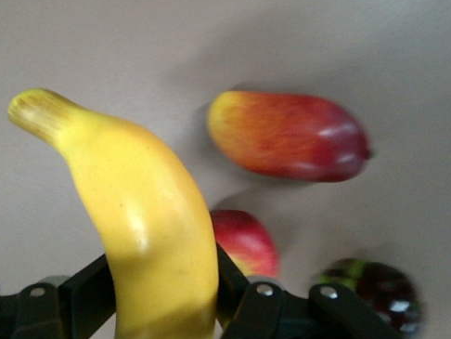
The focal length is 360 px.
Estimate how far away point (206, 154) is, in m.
0.313
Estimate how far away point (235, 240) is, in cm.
25.7
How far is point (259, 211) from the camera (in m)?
0.315
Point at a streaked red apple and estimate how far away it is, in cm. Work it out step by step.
Pixel: (251, 244)
Endpoints: (219, 210), (276, 275)
Size in pixels = √((276 - 219)² + (275 - 210)²) = 86 px
Physical size ≈ 6.3 cm
Distance = focal length · physical size / size in pixels = 360 · 6.3 / 86 = 26.4 cm
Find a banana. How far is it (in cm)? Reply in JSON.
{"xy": [133, 202], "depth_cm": 11.6}
